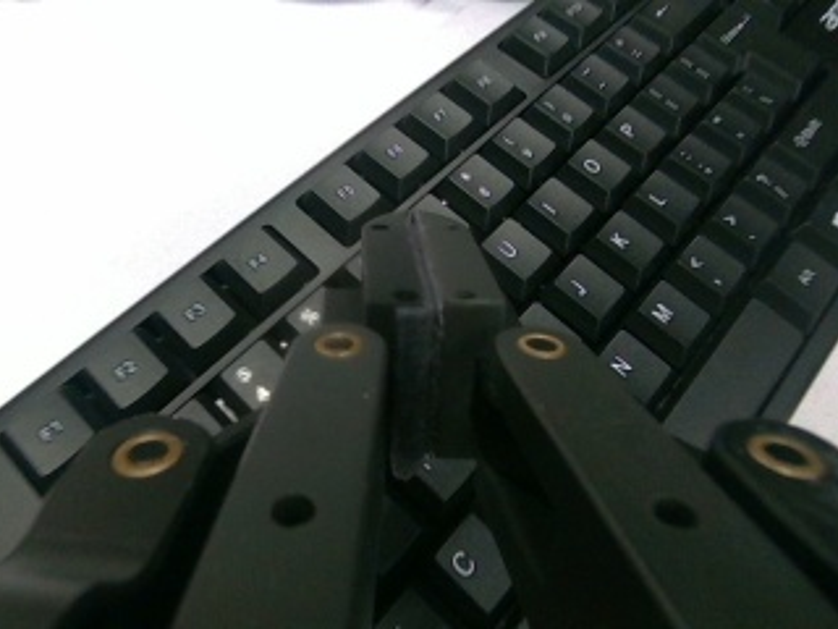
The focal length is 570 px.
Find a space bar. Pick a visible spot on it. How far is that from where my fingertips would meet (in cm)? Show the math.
Where the fingertips would meet: pixel (394, 289), depth ≈ 10.8 cm
Space bar: pixel (734, 386), depth ≈ 13.0 cm
Forward = object depth − fingertip depth = 13.0 − 10.8 = 2.2 cm
Right of the fingertips ≈ 7.9 cm
Down from the fingertips ≈ 2.1 cm
Straight-line distance = √(forward² + right² + down²) = √(2.2² + 7.9² + 2.1²) = 8.5 cm
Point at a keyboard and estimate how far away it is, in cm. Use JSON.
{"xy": [669, 148], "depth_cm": 16.2}
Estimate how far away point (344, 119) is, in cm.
18.4
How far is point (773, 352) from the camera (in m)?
0.134
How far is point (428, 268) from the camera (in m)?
0.094
